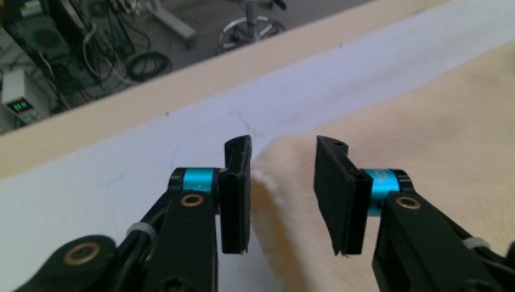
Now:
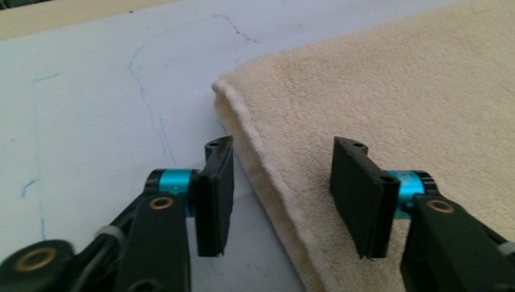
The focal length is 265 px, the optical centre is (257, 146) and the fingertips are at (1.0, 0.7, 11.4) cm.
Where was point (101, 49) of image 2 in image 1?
[149, 151]
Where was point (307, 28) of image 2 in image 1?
[302, 120]
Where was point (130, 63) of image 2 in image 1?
[171, 163]
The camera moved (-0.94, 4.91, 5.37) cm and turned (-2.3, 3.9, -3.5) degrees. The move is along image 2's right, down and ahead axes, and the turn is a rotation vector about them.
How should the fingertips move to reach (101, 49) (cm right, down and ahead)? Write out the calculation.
Same point in image 1: (149, 151)
Lens distortion: small
Without the rotation = (149, 151) rotated by (2.3, -3.9, 3.5) degrees = (127, 133)
Disparity in y = 133 - 49 = 84 px
Pixels from centre = 133 - 146 = -13 px
Depth = (focal length · move down - pixels from centre · move ahead) / disparity = (265 · 4.91 - (-13) · 5.37) / 84 = (1301.15 - (-69.81)) / 84 = 1370.96 / 84 = 16.3 cm
Right of the camera = (x - centre x) · depth / focal length = (101 - 257) · 16.3 / 265 = -9.6 cm
Down from the camera = (y - centre y) · depth / focal length = (49 - 146) · 16.3 / 265 = -6.0 cm
From the fingertips = (right, down, depth) - fingertips = (-9.6, -6.0, 16.3) - (1.0, 0.7, 11.4) = (-10.6, -6.7, 4.9) cm
Would the fingertips close on that exact spot? no
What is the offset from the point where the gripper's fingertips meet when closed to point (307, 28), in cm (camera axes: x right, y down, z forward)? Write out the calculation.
Same point in image 1: (302, 120)
Lens distortion: small
Without the rotation = (302, 120) rotated by (2.3, -3.9, 3.5) degrees = (286, 112)
Disparity in y = 112 - 28 = 84 px
Pixels from centre = 112 - 146 = -34 px
Depth = (focal length · move down - pixels from centre · move ahead) / disparity = (265 · 4.91 - (-34) · 5.37) / 84 = (1301.15 - (-182.58)) / 84 = 1483.73 / 84 = 17.7 cm
Right of the camera = (x - centre x) · depth / focal length = (307 - 257) · 17.7 / 265 = 3.3 cm
Down from the camera = (y - centre y) · depth / focal length = (28 - 146) · 17.7 / 265 = -7.9 cm
From the fingertips = (right, down, depth) - fingertips = (3.3, -7.9, 17.7) - (1.0, 0.7, 11.4) = (2.3, -8.6, 6.3) cm
Would the fingertips close on that exact spot? no
